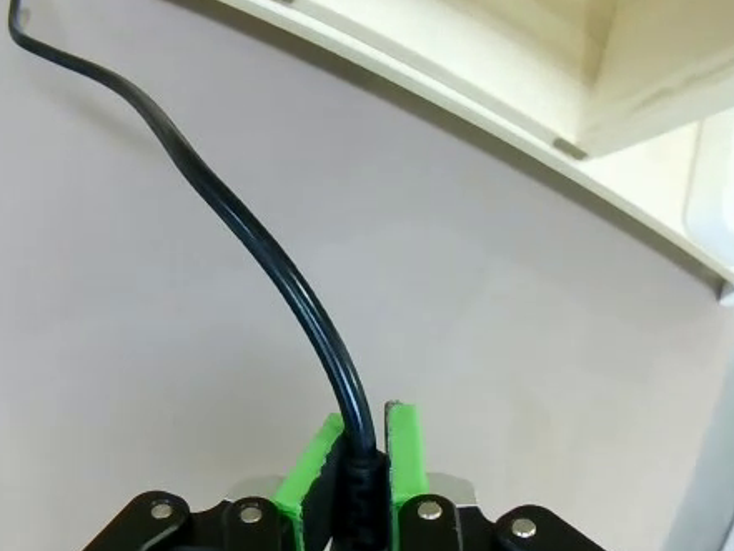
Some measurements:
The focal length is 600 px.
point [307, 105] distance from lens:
36.4 cm
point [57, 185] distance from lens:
32.4 cm
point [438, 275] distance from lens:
37.7 cm
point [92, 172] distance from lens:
33.0 cm
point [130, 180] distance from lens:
33.5 cm
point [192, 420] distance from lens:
33.6 cm
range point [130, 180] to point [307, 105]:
11.7 cm
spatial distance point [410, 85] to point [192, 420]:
23.4 cm
